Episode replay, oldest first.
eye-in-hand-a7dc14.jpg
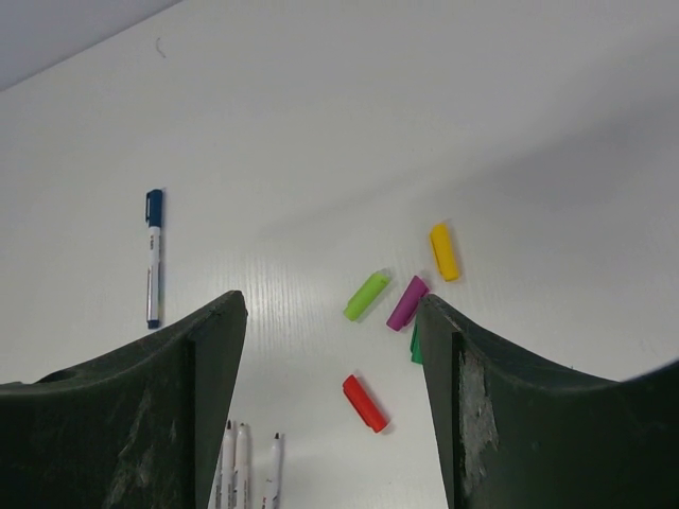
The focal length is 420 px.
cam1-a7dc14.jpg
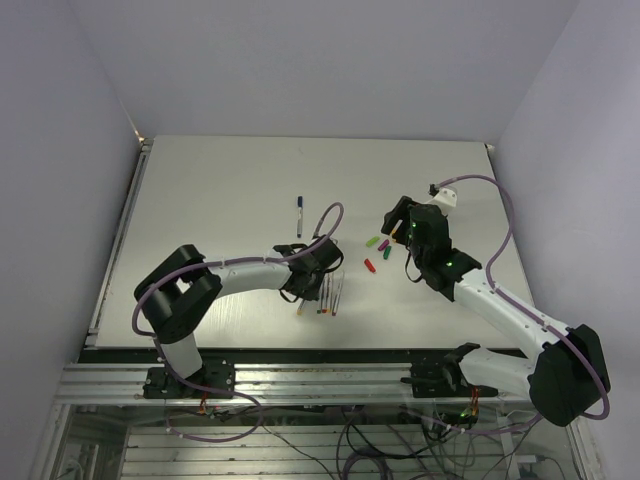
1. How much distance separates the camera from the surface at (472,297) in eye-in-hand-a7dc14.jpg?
11.5 in
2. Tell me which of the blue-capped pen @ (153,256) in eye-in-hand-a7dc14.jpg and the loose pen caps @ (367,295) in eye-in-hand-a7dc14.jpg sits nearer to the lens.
The loose pen caps
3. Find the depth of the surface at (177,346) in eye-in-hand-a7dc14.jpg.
3.7 in
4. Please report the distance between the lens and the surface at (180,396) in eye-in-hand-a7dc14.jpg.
3.7 in
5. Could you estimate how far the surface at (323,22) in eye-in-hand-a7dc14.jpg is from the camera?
16.0 in
